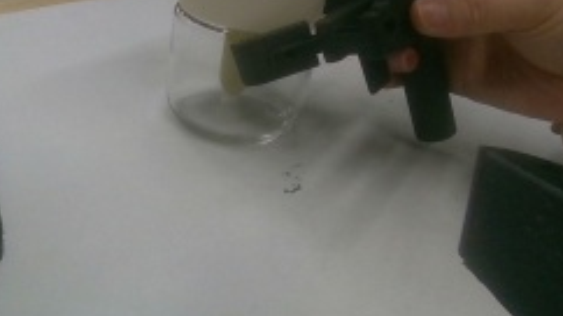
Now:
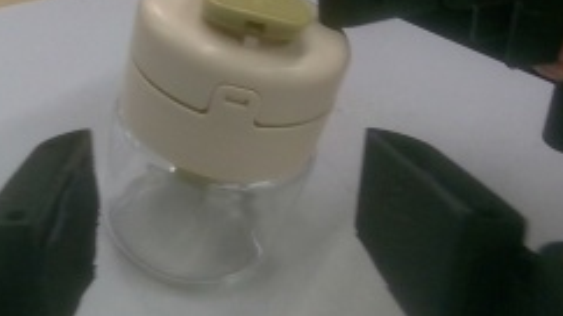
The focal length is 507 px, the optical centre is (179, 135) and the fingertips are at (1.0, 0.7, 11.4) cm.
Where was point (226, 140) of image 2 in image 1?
out of view
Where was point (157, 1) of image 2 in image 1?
out of view
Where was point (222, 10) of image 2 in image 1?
out of view
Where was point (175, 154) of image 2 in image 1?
[224, 17]
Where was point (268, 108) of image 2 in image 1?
out of view
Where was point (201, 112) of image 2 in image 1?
out of view
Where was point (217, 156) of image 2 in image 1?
[249, 13]
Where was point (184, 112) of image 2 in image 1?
out of view
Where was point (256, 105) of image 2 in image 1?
out of view
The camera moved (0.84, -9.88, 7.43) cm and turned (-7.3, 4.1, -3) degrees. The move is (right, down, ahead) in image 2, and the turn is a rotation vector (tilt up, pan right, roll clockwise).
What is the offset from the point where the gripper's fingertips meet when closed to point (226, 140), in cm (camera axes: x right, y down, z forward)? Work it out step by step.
Match in image 1: out of view, so can't triangulate
Estimated depth ≈ 16.6 cm
Right of the camera = (x − centre x) × depth ÷ focal length = (226 − 179) × 16.6 ÷ 507 = 1.5 cm
Down from the camera = (y − centre y) × depth ÷ focal length = (140 − 135) × 16.6 ÷ 507 = 0.2 cm
From the fingertips = (right, down, depth) − fingertips = (1.5, 0.2, 16.6) − (1.0, 0.7, 11.4) = (0.5, -0.5, 5.2) cm
Between the fingers? no
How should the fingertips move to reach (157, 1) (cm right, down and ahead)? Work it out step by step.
Match in image 1: out of view, so can't triangulate
Estimated depth ≈ 17.3 cm
Right of the camera = (x − centre x) × depth ÷ focal length = (157 − 179) × 17.3 ÷ 507 = -0.8 cm
Down from the camera = (y − centre y) × depth ÷ focal length = (1 − 135) × 17.3 ÷ 507 = -4.6 cm
From the fingertips = (right, down, depth) − fingertips = (-0.8, -4.6, 17.3) − (1.0, 0.7, 11.4) = (-1.8, -5.3, 5.9) cm
Between the fingers? no
